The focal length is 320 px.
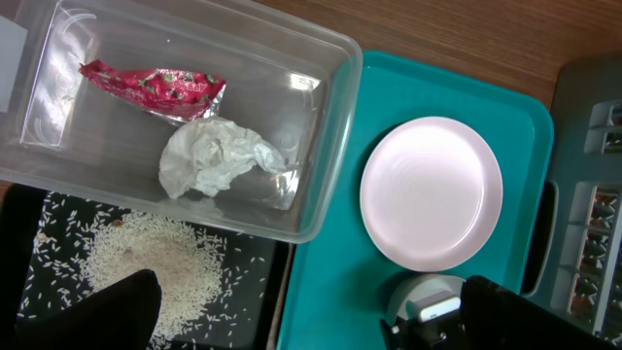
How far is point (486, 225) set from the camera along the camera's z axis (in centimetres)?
39.8

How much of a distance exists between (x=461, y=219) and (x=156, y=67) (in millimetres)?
405

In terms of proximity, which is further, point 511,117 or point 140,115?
point 511,117

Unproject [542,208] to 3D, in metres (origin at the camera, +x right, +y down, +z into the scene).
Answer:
(0.301, 0.043, 0.409)

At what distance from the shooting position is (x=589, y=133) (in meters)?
0.376

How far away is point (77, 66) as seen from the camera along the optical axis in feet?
1.077

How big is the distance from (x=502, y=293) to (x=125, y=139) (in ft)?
1.210

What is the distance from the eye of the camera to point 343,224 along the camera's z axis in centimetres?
38.3

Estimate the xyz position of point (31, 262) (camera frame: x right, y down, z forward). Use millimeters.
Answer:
(-293, 91, 326)

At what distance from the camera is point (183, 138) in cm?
29.9

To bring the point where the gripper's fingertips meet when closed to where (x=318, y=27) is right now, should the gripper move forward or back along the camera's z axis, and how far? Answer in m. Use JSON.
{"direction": "forward", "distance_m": 0.175}

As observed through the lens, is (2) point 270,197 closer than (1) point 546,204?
Yes

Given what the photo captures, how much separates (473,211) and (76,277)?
1.541ft

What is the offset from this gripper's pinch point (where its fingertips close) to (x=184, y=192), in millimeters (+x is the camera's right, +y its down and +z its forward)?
(-121, -18, 204)

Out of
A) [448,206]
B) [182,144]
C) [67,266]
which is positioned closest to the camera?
[182,144]

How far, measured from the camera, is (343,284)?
1.262 ft

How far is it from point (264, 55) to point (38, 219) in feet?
0.972

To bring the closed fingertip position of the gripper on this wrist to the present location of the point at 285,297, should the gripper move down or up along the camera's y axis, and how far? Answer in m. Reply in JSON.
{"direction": "down", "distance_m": 0.110}

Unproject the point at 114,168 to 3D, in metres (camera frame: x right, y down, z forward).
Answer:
(-0.215, -0.008, 0.339)

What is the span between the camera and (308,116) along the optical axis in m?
0.373

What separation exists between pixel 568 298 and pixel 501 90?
10.17 inches

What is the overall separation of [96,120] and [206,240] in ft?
0.572

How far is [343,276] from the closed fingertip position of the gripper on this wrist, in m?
0.305

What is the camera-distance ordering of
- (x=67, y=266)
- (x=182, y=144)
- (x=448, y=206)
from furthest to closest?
(x=448, y=206) → (x=67, y=266) → (x=182, y=144)

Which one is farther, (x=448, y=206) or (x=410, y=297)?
(x=448, y=206)

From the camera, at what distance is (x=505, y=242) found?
420mm

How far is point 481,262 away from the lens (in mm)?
415
